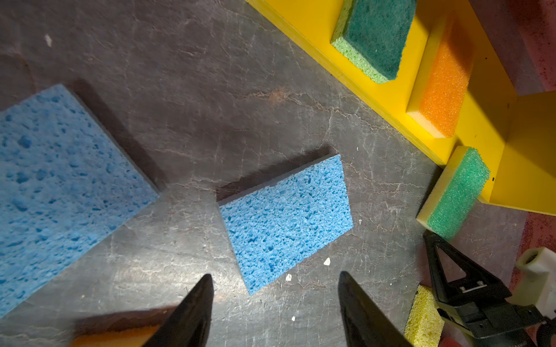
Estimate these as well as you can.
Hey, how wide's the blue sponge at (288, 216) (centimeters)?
7.7 cm.
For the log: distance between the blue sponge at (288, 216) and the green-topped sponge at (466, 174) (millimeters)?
272 mm.
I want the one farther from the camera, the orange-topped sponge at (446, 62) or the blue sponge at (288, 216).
The orange-topped sponge.
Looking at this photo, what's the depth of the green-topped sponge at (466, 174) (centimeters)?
26.9 cm.
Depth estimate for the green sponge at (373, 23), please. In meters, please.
0.171 m.
